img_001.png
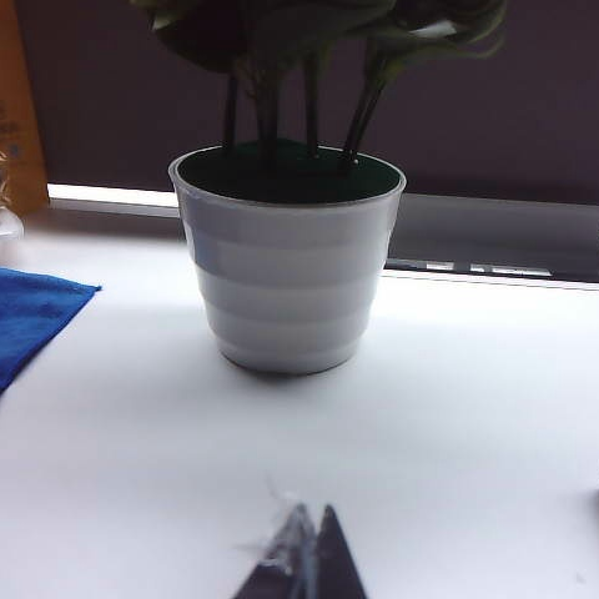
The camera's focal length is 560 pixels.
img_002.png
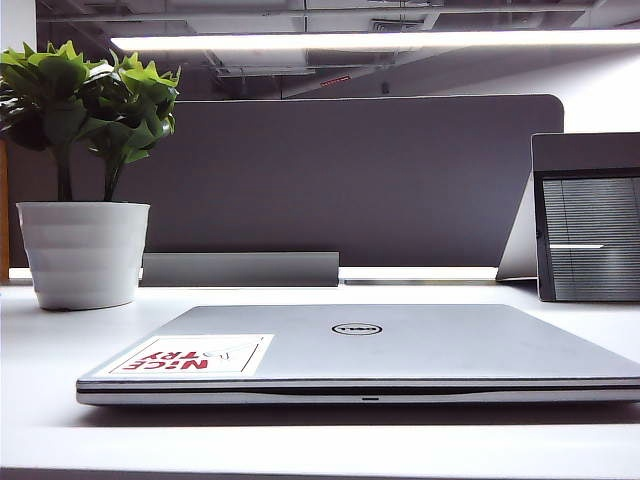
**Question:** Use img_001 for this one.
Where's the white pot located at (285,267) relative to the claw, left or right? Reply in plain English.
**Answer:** To grasp the white pot located at (285,267), the jaws have to slide left.

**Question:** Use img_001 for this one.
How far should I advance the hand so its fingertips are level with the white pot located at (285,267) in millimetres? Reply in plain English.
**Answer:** The white pot located at (285,267) lies ahead of the gripper tips, along the gripper axis, by 248 mm.

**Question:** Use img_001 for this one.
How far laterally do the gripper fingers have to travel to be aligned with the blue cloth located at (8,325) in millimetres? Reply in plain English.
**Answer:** The side-to-side move that centers the gripper on the blue cloth located at (8,325) is 262 mm to the left.

